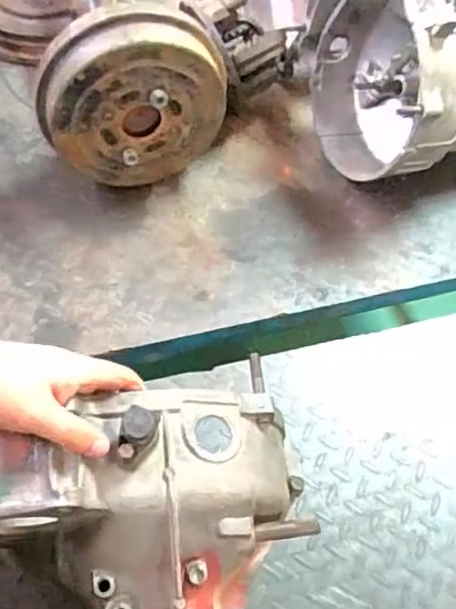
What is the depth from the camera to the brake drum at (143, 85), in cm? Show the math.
Edge pixels: (35, 96), (228, 96)
Real size across the line of sight ≈ 27.3 cm
Apparent size = 228 - 35 = 193 px
Focal length ≈ 650 px
Distance from the camera = focal length × real size / apparent size = 650 × 27.3 / 193 = 91.9 cm
